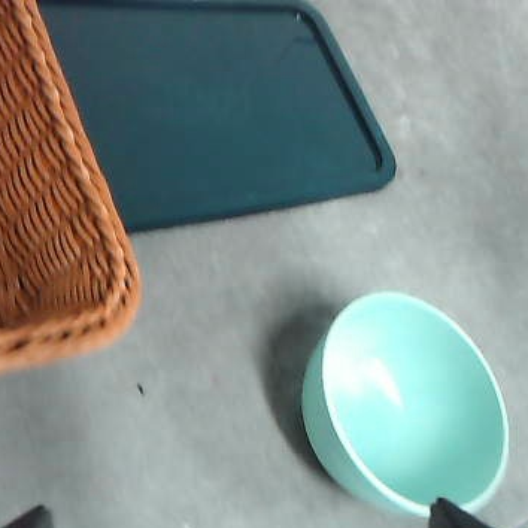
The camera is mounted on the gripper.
> Camera-to-teal bowl @ column 403, row 403 range, in inches? Tell me briefly.
It's roughly 16.1 inches from the lens.
> Quick check: the teal bowl @ column 403, row 403 wider than 2 inches?
yes
